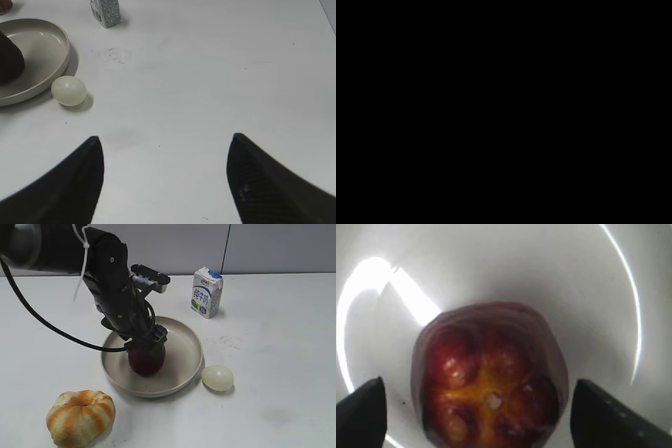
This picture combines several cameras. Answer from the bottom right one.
Should the hand be moved left or right to match up with the plate seen at [368, 284]? Answer: left
From the hand camera, give the plate seen at [368, 284]'s vertical offset from the gripper centerline. In centimeters, please. Count up as positive. Answer: 2.8
How much farther forward along the gripper's pointing direction is the plate seen at [368, 284] than the fingertips, in centimeters? Answer: 6.7
